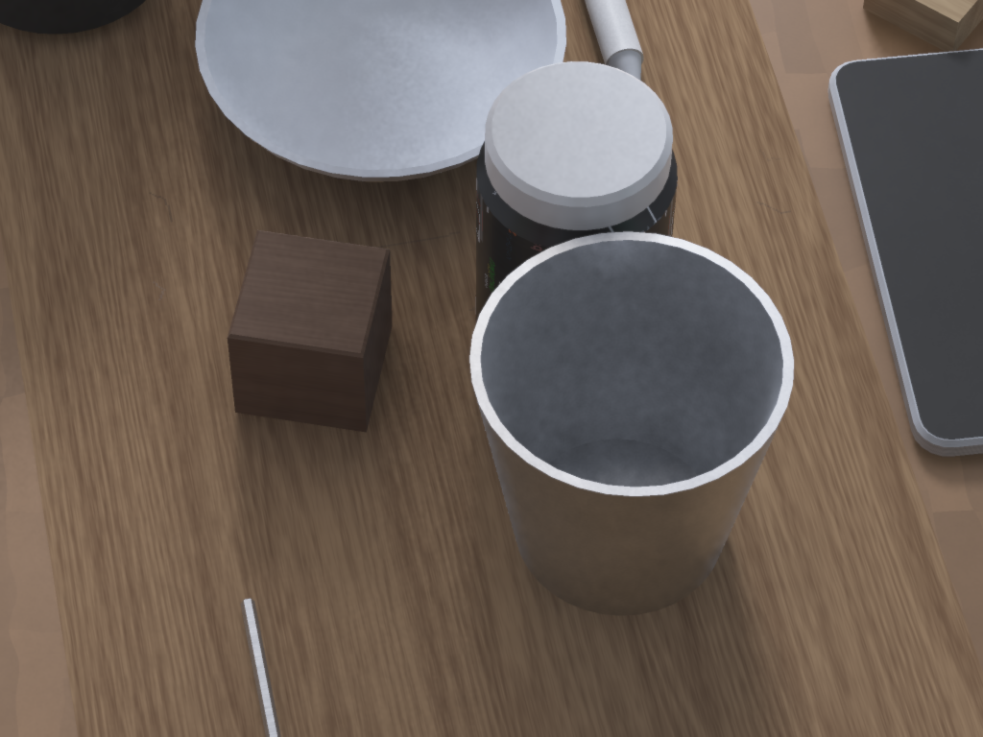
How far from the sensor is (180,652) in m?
0.925

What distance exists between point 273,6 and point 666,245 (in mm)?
217

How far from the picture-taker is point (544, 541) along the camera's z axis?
904mm

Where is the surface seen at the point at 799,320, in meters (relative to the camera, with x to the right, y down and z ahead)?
(0.099, -0.016, 0.997)

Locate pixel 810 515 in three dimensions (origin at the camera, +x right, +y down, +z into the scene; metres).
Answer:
(0.098, 0.045, 0.954)

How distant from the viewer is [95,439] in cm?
96.8

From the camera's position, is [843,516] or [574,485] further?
[843,516]

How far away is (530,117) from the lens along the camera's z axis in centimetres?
91.6

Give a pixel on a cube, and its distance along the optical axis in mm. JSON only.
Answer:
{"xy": [311, 330], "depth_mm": 941}

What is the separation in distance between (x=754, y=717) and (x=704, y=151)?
21.5 cm

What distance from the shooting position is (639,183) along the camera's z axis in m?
0.903

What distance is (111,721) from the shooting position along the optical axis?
91.1cm

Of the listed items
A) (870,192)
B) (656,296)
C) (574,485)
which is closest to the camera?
(574,485)

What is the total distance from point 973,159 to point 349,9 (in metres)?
0.219

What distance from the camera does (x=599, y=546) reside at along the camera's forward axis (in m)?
0.888

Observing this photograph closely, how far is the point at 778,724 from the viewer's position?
91.2cm

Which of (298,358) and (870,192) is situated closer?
(298,358)

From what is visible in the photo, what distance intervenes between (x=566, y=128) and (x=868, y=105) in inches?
6.42
